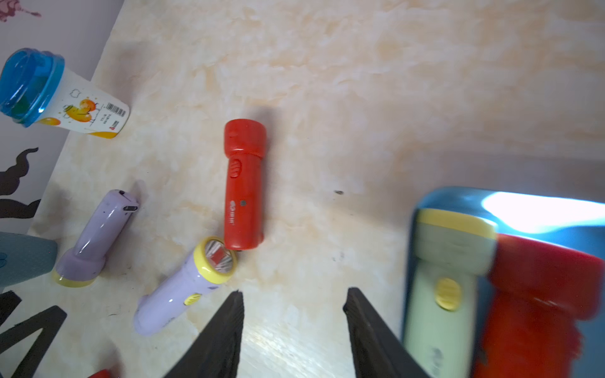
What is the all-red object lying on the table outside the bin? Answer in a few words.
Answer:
A red flashlight
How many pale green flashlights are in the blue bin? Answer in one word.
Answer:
One
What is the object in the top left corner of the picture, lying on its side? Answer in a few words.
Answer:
A jar with a blue lid
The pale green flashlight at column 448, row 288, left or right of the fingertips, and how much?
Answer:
Estimate: 97 mm to the right.
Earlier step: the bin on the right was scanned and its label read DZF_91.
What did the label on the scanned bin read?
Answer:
The label on the bin read DZF_91.
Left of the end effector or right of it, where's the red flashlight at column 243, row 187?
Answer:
Going by the photo, left.
